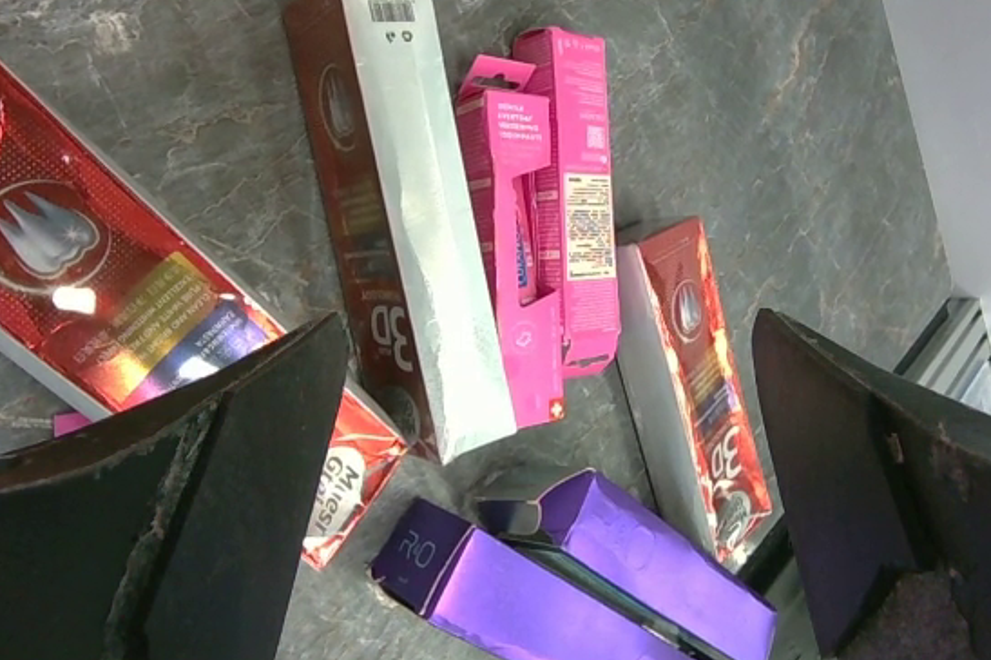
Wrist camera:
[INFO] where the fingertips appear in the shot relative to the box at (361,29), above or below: below
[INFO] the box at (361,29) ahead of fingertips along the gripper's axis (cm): 14.7
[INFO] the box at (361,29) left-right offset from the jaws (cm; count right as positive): -7.0
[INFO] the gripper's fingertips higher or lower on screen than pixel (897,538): higher
